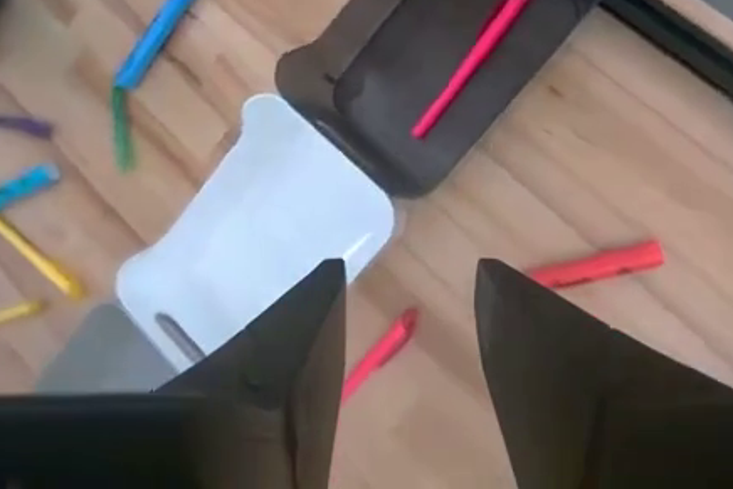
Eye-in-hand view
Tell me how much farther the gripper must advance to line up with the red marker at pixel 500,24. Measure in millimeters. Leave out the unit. 319
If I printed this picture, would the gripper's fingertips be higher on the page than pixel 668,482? yes
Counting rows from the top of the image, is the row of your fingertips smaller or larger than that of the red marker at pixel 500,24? larger
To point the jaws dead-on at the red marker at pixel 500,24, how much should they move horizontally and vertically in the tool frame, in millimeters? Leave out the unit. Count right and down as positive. (+87, -30)
